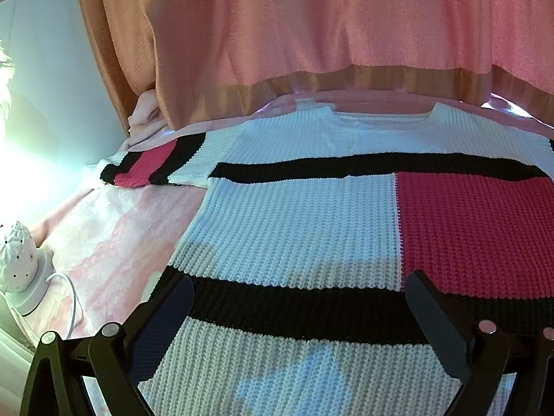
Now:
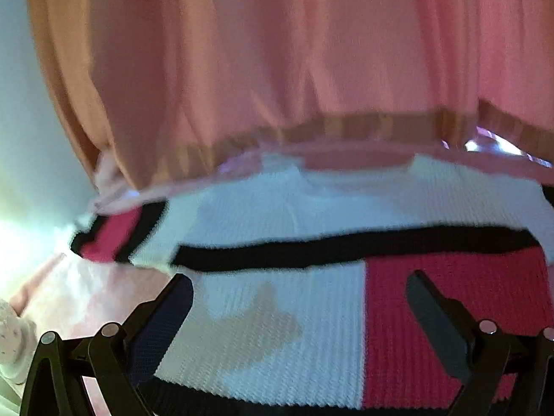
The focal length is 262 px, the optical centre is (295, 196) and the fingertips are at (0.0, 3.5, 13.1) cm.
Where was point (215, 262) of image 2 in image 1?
[253, 174]
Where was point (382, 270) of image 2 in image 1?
[410, 180]
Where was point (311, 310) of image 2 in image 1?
[348, 208]
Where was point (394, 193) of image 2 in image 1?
[419, 130]
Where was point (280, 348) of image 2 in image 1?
[319, 237]
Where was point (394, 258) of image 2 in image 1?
[421, 174]
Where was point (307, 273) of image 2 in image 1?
[343, 181]
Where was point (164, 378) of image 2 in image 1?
[196, 274]
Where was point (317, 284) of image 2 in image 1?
[352, 189]
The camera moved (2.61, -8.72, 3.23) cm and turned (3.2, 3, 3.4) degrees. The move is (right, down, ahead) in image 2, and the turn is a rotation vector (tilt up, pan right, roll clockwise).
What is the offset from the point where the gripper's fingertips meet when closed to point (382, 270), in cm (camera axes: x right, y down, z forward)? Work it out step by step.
In image 1: (410, 180)
Lens distortion: too large to triangulate
Depth ~ 25.7 cm
Right of the camera ~ 9.2 cm
Down from the camera ~ 7.7 cm
Offset = (right, down, depth) - fingertips = (9.2, 7.7, 25.7) - (0.0, 3.5, 13.1) = (9.2, 4.2, 12.6) cm
Between the fingers? no
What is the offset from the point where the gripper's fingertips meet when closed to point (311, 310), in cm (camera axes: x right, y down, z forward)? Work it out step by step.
In image 1: (348, 208)
Lens distortion: too large to triangulate
Depth ~ 23.6 cm
Right of the camera ~ 1.6 cm
Down from the camera ~ 11.0 cm
Offset = (right, down, depth) - fingertips = (1.6, 11.0, 23.6) - (0.0, 3.5, 13.1) = (1.6, 7.5, 10.5) cm
Between the fingers? no
